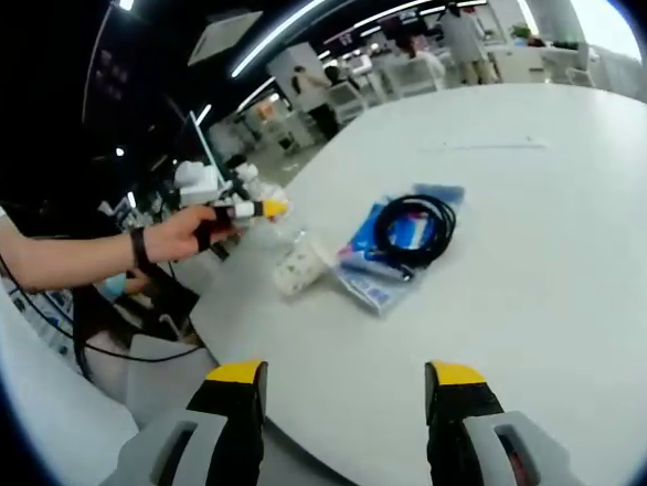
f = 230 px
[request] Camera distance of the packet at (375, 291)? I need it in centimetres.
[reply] 27.1 centimetres
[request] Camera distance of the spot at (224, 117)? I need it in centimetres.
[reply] 417.9 centimetres
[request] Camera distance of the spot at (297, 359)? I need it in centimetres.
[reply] 27.5 centimetres
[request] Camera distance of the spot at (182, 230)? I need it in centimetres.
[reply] 30.1 centimetres
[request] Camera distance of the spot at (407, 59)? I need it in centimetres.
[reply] 165.9 centimetres
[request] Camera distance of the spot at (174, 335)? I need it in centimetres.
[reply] 114.8 centimetres
